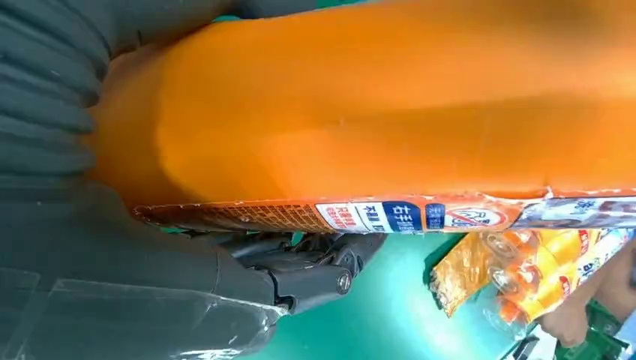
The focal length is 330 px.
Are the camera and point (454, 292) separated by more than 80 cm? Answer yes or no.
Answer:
No.
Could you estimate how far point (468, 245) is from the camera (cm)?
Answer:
It's about 40.1 cm away.
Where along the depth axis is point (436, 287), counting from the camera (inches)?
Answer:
15.9 in.
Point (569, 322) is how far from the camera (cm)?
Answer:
Approximately 58.0 cm.
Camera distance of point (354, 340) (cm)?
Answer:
Depth: 37.1 cm.
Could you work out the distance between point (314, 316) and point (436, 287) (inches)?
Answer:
About 7.0 in, straight-line.
